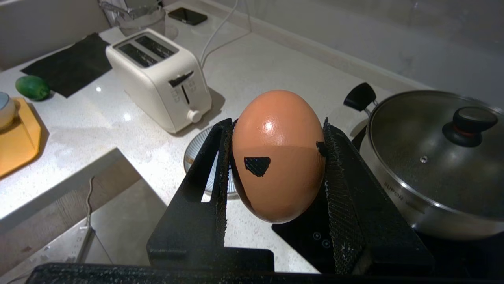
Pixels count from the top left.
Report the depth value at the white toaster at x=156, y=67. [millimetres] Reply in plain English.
In camera coordinates, the white toaster at x=156, y=67 has a depth of 502 mm.
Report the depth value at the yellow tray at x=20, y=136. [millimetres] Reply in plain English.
In camera coordinates, the yellow tray at x=20, y=136 has a depth of 629 mm.
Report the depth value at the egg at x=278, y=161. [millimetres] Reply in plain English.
In camera coordinates, the egg at x=278, y=161 has a depth of 92 mm.
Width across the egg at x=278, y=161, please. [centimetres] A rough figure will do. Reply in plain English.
The real-world width of the egg at x=278, y=161 is close to 3 cm.
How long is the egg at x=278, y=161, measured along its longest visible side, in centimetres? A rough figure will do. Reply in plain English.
In the real world, the longest dimension of the egg at x=278, y=161 is about 6 cm.
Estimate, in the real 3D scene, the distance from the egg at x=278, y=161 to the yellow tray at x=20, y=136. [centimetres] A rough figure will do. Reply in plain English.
The distance separating the egg at x=278, y=161 and the yellow tray at x=20, y=136 is roughly 80 cm.
